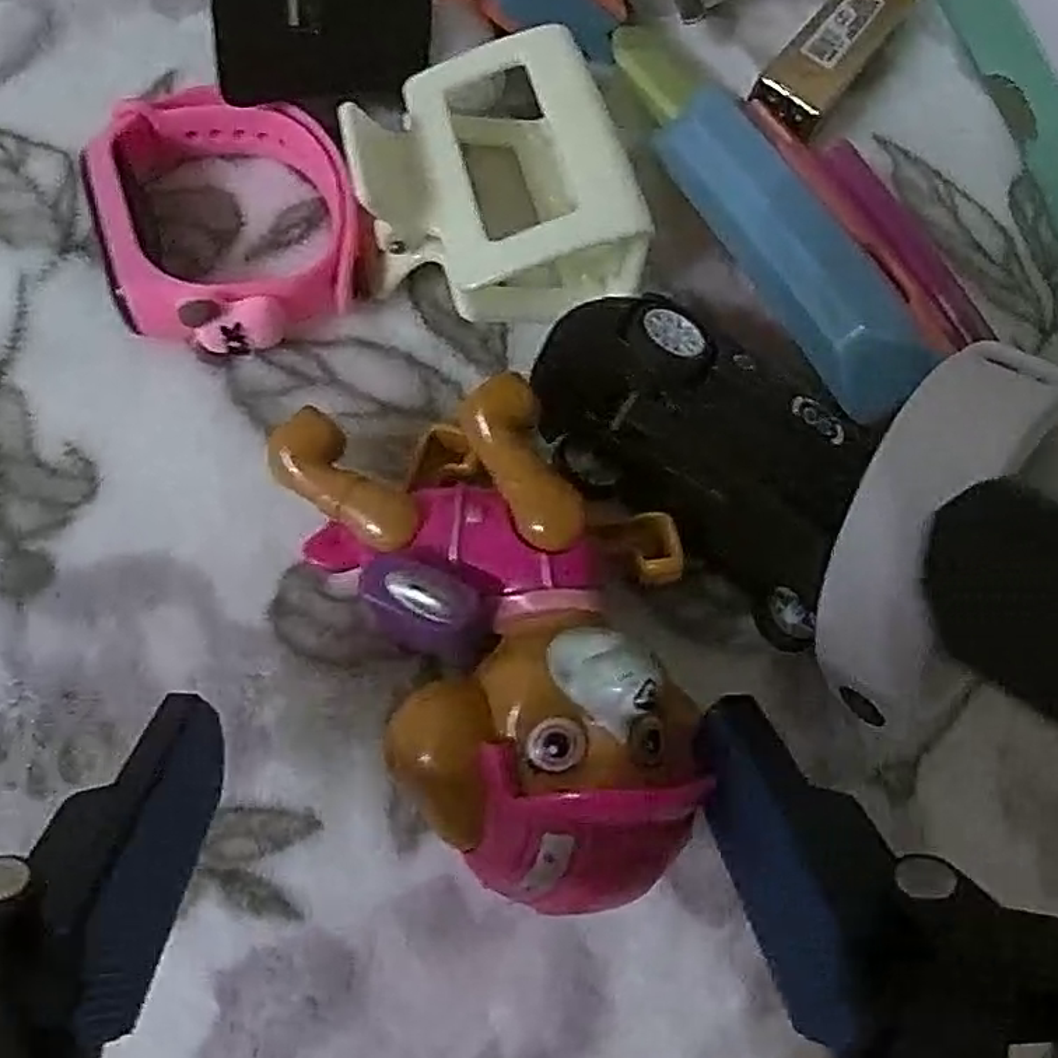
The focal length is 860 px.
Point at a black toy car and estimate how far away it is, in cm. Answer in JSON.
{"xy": [662, 413], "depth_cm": 12.9}
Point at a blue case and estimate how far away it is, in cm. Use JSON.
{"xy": [802, 261], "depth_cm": 12.8}
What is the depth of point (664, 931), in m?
0.126
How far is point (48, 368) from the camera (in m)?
0.157
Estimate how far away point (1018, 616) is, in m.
0.072
